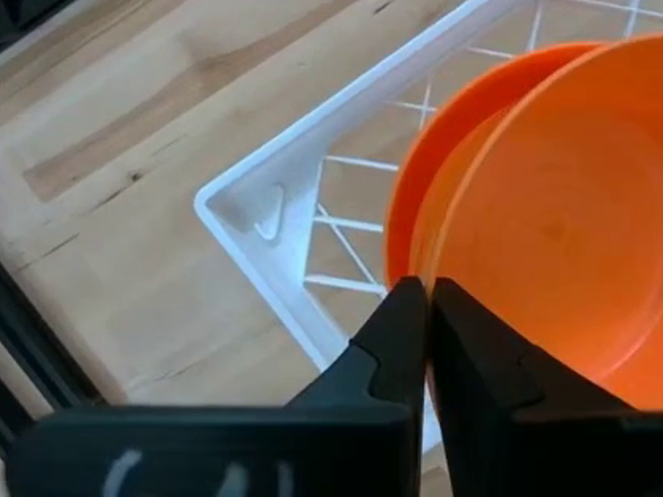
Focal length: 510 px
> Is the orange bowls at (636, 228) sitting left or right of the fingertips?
right
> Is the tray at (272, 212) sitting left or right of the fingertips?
left
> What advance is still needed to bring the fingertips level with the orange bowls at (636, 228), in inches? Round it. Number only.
2
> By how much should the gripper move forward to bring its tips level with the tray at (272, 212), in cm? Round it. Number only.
9
